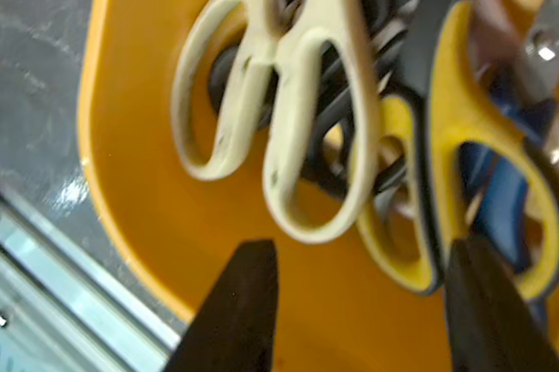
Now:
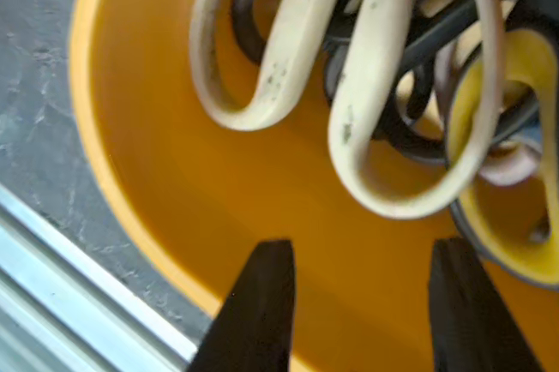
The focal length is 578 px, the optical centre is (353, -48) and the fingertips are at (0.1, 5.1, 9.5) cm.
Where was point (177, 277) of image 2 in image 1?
[163, 296]
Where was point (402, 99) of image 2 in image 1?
[332, 151]
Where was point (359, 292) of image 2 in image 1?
[291, 303]
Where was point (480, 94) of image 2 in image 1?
[359, 146]
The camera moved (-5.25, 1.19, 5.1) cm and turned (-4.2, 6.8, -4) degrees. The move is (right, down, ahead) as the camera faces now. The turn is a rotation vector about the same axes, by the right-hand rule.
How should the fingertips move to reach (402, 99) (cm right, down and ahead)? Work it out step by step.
In image 1: (332, 151)
Lens distortion: small
Corrected for the turn = (332, 151) rotated by (4.2, -6.8, 4) degrees = (252, 103)
Shift in x = 252 − 402 = -150 px
Pixels from centre = 252 − 353 = -101 px
Depth = (focal length × move right − pixels from centre × move ahead) ÷ shift = (578 × (-5.25) − (-101) × 5.1) ÷ (-150) = (-3034.5 − (-515.1)) ÷ (-150) = -2519.4 ÷ (-150) = 16.8 cm
Right of the camera ≈ 1.4 cm
Down from the camera ≈ 4.0 cm
Offset = (right, down, depth) − fingertips = (1.4, 4.0, 16.8) − (0.1, 5.1, 9.5) = (1.3, -1.1, 7.3) cm
If I closed now, would that point be between the fingertips? no
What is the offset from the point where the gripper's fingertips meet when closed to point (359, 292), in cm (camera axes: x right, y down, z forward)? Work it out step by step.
In image 1: (291, 303)
Lens distortion: small
Corrected for the turn = (291, 303) rotated by (4.2, -6.8, 4) degrees = (202, 247)
Shift in x = 202 − 359 = -157 px
Pixels from centre = 202 − 353 = -151 px
Depth = (focal length × move right − pixels from centre × move ahead) ÷ shift = (578 × (-5.25) − (-151) × 5.1) ÷ (-157) = (-3034.5 − (-770.1)) ÷ (-157) = -2264.4 ÷ (-157) = 14.4 cm
Right of the camera ≈ 0.2 cm
Down from the camera ≈ 7.9 cm
Offset = (right, down, depth) − fingertips = (0.2, 7.9, 14.4) − (0.1, 5.1, 9.5) = (0.1, 2.8, 4.9) cm
If I closed now, would that point be between the fingertips? no
